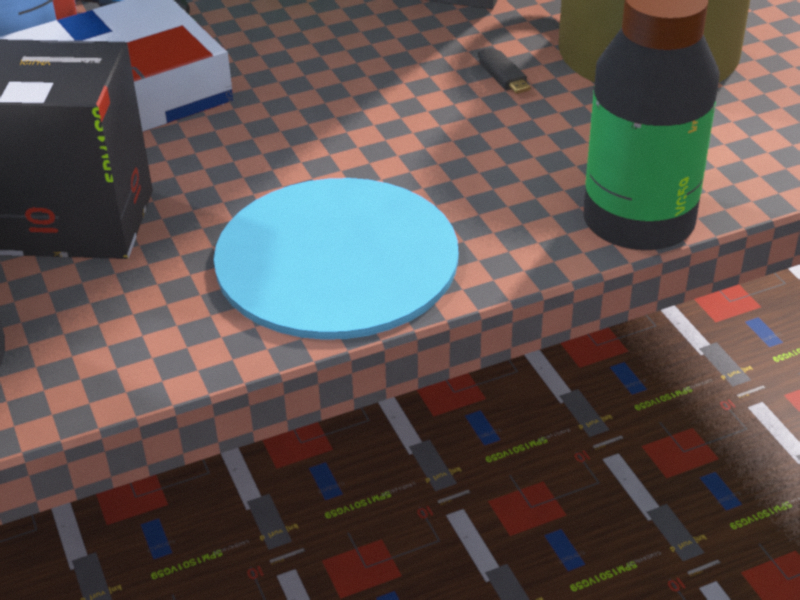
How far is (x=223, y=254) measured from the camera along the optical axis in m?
0.530

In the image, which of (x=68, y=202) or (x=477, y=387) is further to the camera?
(x=477, y=387)

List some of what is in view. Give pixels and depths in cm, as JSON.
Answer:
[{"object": "bottle", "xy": [651, 126], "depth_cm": 49.5}, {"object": "plug", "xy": [503, 70], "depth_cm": 62.7}]

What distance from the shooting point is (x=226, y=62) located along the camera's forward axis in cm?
60.8

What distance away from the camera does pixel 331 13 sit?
68.4cm

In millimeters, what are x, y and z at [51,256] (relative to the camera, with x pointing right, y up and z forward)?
(-141, 18, 537)

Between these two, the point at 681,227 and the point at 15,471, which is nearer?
the point at 15,471

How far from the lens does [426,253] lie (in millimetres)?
528

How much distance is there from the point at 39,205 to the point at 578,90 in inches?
10.04

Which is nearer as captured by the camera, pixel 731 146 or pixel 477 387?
pixel 731 146

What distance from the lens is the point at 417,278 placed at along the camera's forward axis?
1.695 ft

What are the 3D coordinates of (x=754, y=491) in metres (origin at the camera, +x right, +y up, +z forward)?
(0.330, -0.178, 1.240)

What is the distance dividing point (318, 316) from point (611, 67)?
0.144 meters

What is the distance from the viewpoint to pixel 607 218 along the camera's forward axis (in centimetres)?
53.1

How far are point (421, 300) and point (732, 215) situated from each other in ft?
0.461

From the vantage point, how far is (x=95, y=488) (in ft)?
1.566

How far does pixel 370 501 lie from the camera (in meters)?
1.240

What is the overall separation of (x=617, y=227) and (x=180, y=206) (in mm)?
182
